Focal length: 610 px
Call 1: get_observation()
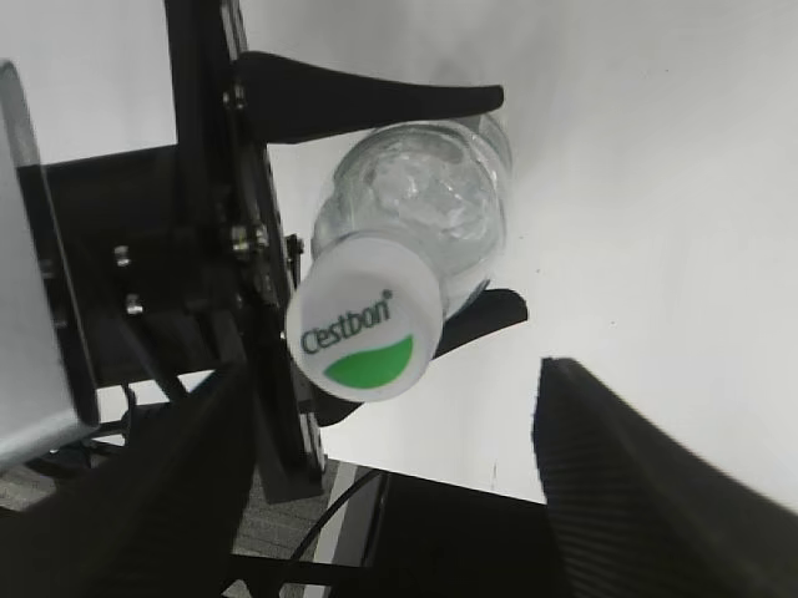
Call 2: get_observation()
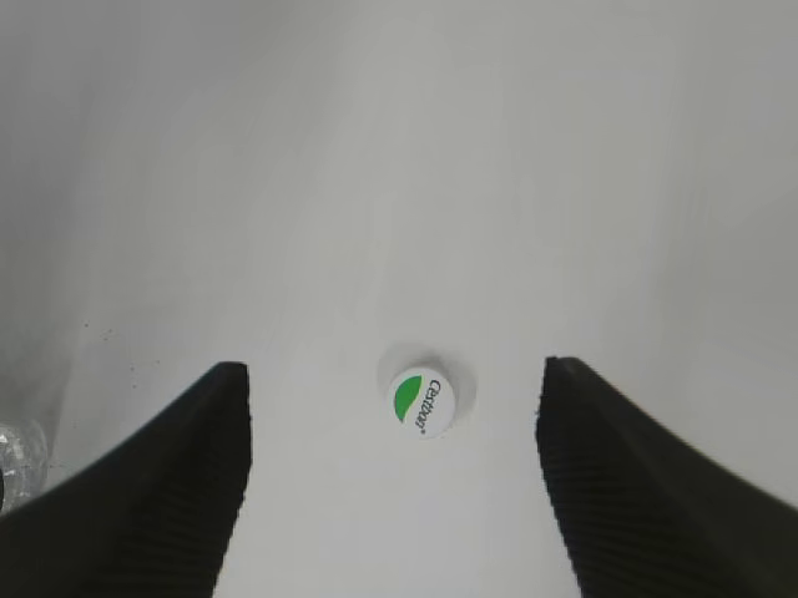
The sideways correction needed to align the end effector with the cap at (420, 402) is 0.012 meters to the right.
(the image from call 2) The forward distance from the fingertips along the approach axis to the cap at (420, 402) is 0.112 meters.
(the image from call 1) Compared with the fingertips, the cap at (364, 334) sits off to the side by 0.006 meters to the left.
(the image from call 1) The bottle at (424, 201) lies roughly 0.068 meters from the fingertips.
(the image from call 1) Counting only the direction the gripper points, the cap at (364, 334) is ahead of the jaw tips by 0.006 meters.
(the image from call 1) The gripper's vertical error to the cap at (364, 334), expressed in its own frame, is 0.013 meters up.
